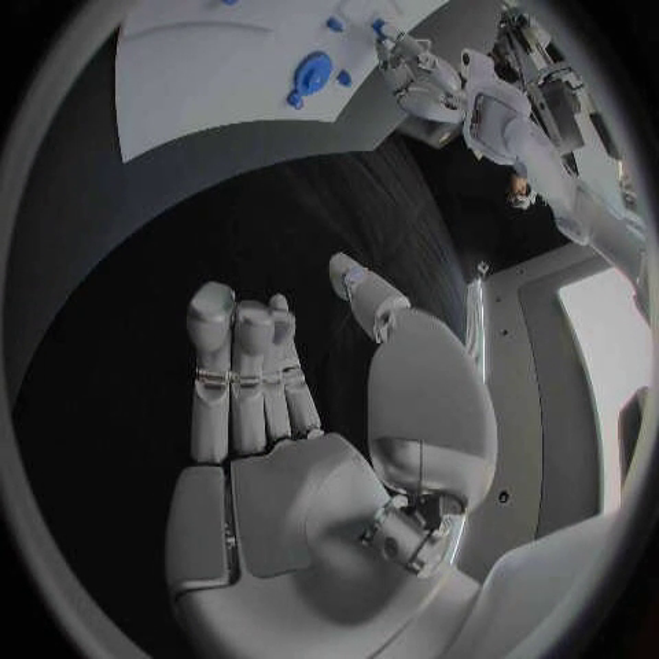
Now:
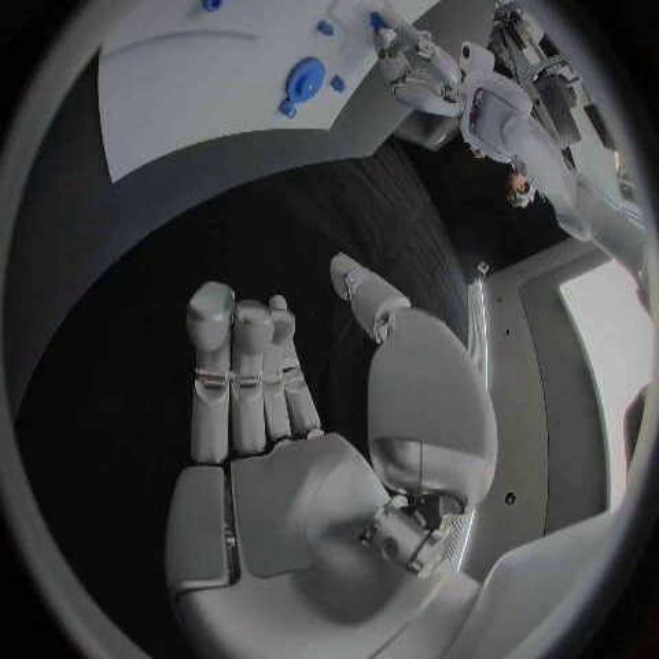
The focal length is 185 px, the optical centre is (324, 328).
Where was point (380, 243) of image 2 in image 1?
[381, 238]
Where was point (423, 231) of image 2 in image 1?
[424, 228]
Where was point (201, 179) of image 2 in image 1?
[208, 164]
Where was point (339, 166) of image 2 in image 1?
[342, 160]
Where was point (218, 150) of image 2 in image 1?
[227, 137]
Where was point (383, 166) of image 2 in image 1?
[386, 161]
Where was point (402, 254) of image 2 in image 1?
[403, 250]
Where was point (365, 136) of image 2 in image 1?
[369, 131]
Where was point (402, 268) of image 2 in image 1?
[403, 264]
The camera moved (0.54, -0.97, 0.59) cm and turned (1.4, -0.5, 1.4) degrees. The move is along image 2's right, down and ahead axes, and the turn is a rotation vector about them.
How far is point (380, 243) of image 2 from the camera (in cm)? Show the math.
In image 1: (381, 238)
Lens distortion: too large to triangulate
Depth: about 113.7 cm
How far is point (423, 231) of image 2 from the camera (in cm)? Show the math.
In image 1: (424, 228)
Lens distortion: too large to triangulate
Depth: about 170.9 cm
